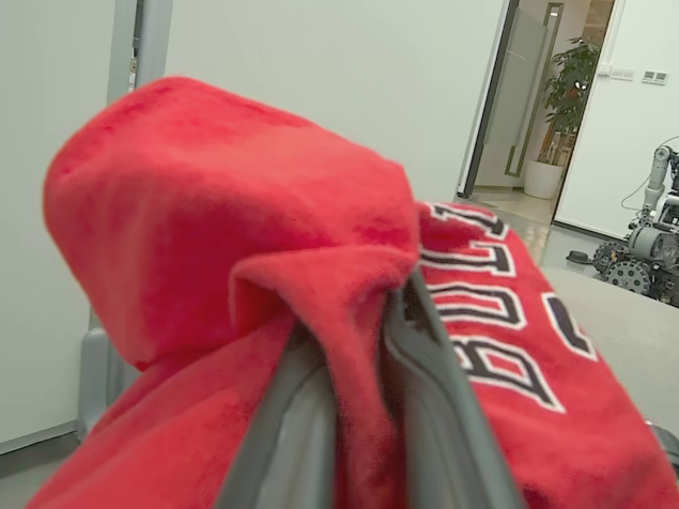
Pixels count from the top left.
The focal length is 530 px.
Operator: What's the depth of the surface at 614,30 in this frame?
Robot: 3648 millimetres
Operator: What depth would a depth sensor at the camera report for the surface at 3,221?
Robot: 683 millimetres
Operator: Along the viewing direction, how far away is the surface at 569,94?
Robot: 4048 millimetres
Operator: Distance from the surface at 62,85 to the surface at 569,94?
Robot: 4154 millimetres
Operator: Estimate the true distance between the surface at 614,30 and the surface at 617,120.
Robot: 653 millimetres
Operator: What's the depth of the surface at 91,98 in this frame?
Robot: 713 millimetres
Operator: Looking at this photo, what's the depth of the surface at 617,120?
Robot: 3692 millimetres
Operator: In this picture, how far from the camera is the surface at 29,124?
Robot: 668 millimetres
